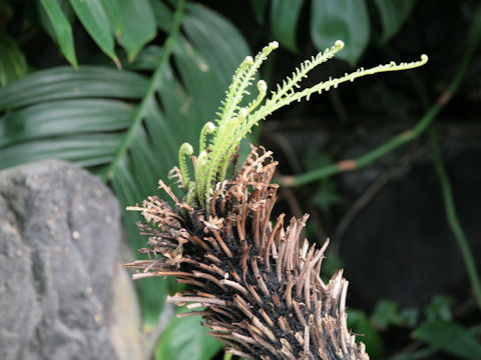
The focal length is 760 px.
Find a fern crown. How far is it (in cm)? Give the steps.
Pixel: (253, 114)
Edge pixels: (180, 170), (423, 54)
Size in the image = √((423 − 180)² + (170 − 54)²) = 269 px
Real size ≈ 20.0 cm
Distance from the camera = focal length × real size ÷ size in the image = 760 × 20.0 ÷ 269 = 56.5 cm
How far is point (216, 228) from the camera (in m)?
0.562
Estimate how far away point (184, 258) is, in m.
0.570
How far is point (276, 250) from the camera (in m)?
0.594
